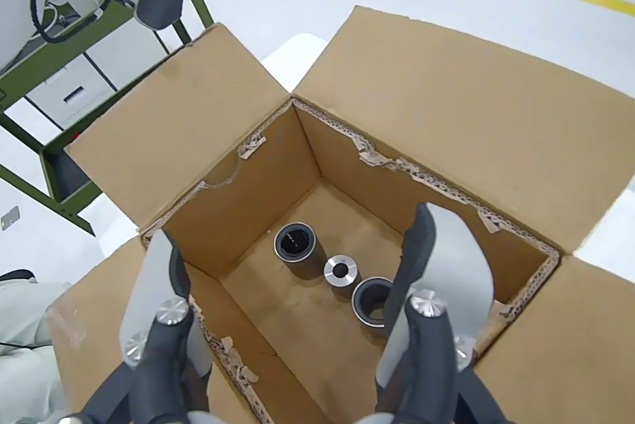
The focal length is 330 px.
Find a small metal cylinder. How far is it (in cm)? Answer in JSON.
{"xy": [295, 245], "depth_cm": 40.1}
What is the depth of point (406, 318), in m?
0.079
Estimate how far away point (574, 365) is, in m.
0.170
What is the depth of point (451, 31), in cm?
28.1
